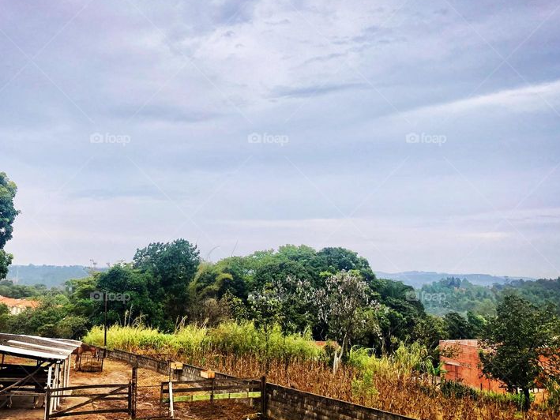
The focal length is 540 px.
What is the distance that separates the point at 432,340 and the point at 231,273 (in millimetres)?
18325

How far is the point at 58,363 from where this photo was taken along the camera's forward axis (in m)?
14.9

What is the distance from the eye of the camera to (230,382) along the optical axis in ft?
54.7

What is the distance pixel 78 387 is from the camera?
13.1 m

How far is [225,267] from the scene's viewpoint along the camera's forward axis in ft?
151

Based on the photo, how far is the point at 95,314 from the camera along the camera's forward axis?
36.9 meters

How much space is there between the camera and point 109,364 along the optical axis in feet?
83.3

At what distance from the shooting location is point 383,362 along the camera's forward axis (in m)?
19.1

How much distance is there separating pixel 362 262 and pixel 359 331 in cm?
2474

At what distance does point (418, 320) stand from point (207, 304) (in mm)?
14636

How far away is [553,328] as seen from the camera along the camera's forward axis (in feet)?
60.3

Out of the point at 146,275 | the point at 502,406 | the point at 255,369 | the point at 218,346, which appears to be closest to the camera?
the point at 502,406

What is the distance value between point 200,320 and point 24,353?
25.3 m

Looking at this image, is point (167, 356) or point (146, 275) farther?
point (146, 275)

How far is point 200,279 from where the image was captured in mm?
43816

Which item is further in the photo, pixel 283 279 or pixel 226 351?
pixel 283 279

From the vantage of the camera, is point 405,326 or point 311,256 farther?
point 311,256

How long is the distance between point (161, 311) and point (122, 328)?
8.90 m

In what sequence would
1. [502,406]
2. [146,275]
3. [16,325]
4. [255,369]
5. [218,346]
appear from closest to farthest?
[502,406], [255,369], [218,346], [16,325], [146,275]

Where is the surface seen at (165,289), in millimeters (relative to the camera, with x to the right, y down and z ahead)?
(-8783, 6086, 41524)

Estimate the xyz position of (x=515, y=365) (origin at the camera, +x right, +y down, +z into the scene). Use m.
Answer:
(7.58, 5.01, 18.21)

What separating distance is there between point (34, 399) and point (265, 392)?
711cm

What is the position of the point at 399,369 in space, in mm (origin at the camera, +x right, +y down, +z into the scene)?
(3729, 5025, 17546)
